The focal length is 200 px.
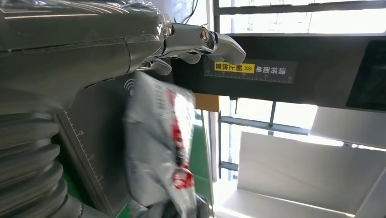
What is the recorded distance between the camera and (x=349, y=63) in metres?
0.345

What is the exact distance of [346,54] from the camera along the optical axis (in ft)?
1.119

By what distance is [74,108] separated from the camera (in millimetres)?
263

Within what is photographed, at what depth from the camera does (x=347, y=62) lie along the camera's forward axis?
346 mm
